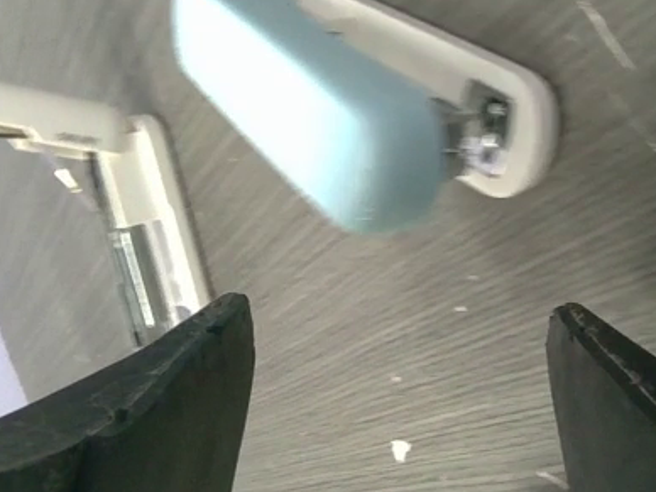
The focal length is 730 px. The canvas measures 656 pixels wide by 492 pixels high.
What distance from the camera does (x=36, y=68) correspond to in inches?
16.80

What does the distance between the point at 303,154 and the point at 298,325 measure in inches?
5.32

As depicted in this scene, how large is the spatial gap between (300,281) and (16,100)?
0.129 metres

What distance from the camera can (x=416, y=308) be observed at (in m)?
0.212

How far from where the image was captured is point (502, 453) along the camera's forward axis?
20.0 cm

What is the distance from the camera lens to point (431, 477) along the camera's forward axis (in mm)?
232

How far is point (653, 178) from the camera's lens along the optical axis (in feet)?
0.456

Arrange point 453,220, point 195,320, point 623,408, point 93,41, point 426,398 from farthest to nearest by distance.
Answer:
point 93,41, point 426,398, point 453,220, point 195,320, point 623,408

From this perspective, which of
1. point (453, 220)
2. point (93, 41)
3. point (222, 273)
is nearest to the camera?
point (453, 220)

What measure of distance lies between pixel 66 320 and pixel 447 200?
41.0 centimetres

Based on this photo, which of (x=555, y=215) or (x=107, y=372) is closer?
(x=107, y=372)

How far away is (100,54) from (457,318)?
0.230 meters

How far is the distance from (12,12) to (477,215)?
0.350m

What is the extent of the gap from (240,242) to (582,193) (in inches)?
6.40

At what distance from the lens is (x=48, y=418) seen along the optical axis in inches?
3.57

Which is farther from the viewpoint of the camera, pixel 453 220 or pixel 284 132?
pixel 453 220

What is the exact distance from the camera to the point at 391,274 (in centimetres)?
21.7

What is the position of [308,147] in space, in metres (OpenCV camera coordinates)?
(-0.003, -0.019, 0.144)

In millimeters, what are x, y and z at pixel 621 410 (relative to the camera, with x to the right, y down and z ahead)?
(40, 22, 95)

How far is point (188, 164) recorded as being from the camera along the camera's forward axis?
1.005 ft

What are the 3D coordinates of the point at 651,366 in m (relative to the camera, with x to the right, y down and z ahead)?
(0.047, 0.017, 0.101)

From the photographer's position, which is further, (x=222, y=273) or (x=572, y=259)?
(x=222, y=273)

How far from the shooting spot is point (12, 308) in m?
0.671
